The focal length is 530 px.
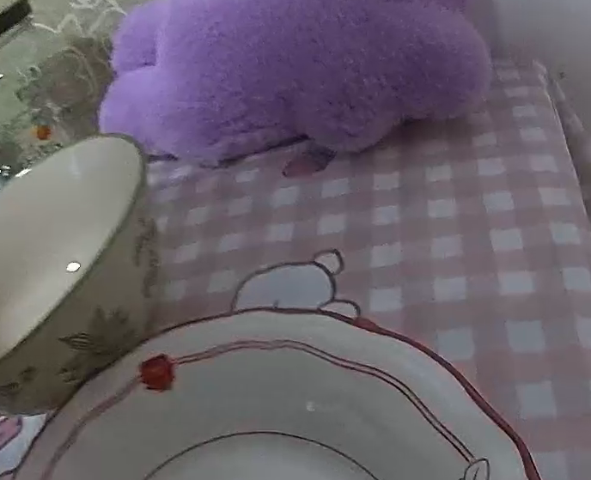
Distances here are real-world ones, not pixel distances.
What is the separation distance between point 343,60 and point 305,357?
0.150m

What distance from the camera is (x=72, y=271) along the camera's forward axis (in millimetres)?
226

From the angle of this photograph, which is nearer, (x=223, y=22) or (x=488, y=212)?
(x=488, y=212)

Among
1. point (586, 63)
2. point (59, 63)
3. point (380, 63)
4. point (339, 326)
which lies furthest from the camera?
point (59, 63)

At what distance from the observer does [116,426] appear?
0.537ft

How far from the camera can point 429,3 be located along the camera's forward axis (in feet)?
0.789

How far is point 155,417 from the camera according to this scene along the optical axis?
0.165 meters

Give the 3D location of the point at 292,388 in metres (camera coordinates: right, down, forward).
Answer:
(-0.001, 0.044, 0.155)

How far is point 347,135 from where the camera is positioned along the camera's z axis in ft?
0.848

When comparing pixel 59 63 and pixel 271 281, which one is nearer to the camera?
pixel 271 281

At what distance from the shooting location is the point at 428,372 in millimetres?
133

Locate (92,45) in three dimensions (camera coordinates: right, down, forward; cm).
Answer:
(-16.2, -15.7, 37.3)

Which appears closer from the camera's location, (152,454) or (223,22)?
(152,454)

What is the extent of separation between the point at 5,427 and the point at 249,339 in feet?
0.502

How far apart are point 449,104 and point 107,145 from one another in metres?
0.157

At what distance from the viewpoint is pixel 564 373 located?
0.149 meters

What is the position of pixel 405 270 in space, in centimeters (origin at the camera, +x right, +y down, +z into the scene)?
(4.3, 1.1, 20.3)

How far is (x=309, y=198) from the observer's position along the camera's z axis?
254mm

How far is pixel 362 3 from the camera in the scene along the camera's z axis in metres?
0.237

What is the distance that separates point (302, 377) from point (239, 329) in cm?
2.7

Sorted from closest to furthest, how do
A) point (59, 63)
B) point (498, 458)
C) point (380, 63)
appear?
1. point (498, 458)
2. point (380, 63)
3. point (59, 63)

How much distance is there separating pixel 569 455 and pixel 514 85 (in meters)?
0.225

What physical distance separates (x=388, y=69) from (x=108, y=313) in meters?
0.161
